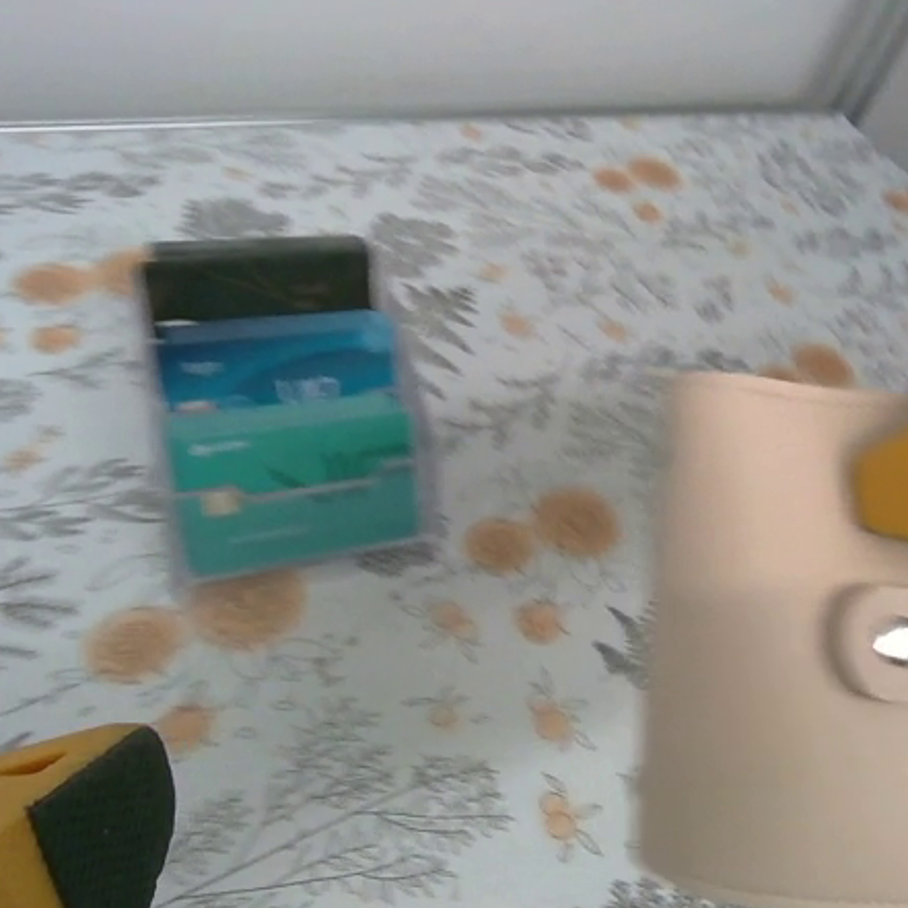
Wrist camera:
If the camera had to dodge the silver snap, which way should it dodge, right or left? left
If the silver snap were pushed farther away from the gripper in the camera view, which side of the gripper would it end up on, right or left? right
If one arm comes in from the left edge of the photo and another from the right, which arm is farther from the tan card holder at 830,653, left or right? left
